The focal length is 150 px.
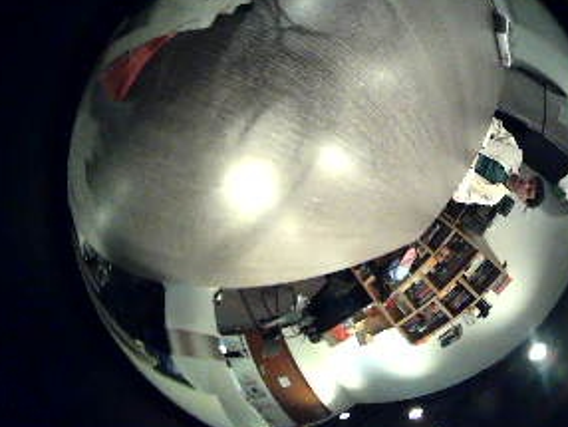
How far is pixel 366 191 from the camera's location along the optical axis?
0.131m

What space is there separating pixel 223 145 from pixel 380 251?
0.304 meters

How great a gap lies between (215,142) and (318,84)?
0.068 metres

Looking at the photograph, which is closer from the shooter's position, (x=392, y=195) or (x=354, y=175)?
(x=354, y=175)

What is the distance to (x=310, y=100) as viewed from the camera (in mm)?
71

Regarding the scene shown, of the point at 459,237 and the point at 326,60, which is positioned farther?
the point at 459,237

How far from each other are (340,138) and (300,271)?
0.170 m

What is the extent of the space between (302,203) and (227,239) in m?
0.070

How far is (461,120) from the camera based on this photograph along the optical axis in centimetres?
8.5

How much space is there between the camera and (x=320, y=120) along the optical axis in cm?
8.0

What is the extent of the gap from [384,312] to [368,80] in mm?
2447

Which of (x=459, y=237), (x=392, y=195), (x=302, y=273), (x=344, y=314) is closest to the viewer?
(x=392, y=195)

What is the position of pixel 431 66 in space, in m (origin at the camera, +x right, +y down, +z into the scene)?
(0.123, -0.133, 0.044)

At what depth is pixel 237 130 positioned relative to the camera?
0.077 m

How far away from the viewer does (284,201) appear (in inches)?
4.62

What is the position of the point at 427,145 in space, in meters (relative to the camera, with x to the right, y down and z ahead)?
(0.166, -0.076, 0.108)

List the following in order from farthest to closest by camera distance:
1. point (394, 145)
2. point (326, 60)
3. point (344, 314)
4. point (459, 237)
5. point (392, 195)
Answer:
point (344, 314)
point (459, 237)
point (392, 195)
point (394, 145)
point (326, 60)

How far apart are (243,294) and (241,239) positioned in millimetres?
2118

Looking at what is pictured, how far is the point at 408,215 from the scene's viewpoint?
0.200 metres

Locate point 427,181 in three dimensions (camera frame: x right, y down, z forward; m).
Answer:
(0.219, -0.041, 0.155)

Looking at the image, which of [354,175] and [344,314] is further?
[344,314]

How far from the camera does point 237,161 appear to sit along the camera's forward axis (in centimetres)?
9.0

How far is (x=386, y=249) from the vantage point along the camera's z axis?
26.2 cm
